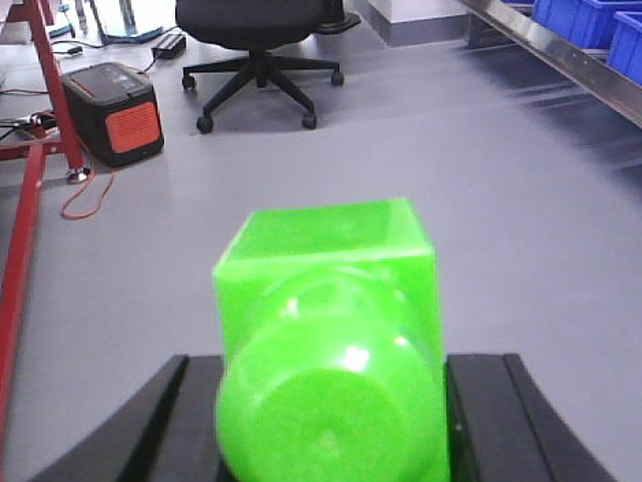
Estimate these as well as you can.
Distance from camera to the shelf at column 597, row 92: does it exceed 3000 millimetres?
no
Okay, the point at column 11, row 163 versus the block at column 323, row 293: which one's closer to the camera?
Of the point at column 11, row 163 and the block at column 323, row 293, the shallower in depth is the block at column 323, row 293.
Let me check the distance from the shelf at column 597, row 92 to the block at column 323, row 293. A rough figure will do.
The block at column 323, row 293 lies at a distance from the shelf at column 597, row 92 of about 209 centimetres.
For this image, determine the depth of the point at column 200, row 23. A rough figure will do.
In camera coordinates, the point at column 200, row 23 has a depth of 218 centimetres.
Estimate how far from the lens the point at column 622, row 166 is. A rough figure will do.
The depth of the point at column 622, row 166 is 217 centimetres.
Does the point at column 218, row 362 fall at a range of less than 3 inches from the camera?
no
